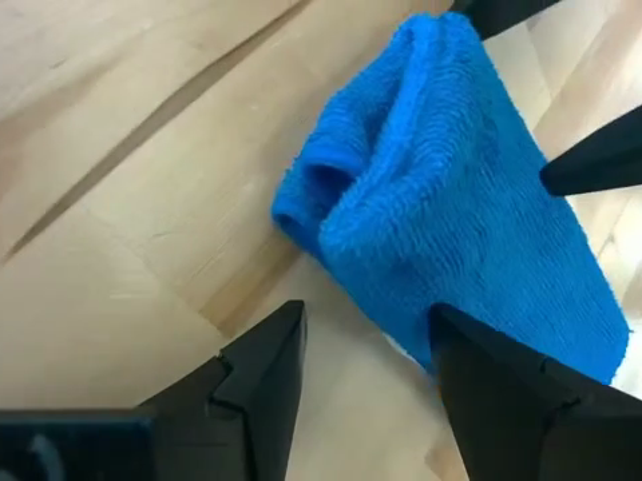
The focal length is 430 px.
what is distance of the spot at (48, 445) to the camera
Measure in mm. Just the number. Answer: 36
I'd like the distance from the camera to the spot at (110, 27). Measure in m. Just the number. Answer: 0.082
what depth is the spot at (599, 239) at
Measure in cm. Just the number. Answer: 21.8
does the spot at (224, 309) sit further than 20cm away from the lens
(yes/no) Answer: no
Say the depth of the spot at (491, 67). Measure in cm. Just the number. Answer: 10.5
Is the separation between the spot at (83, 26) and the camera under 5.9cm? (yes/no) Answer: no
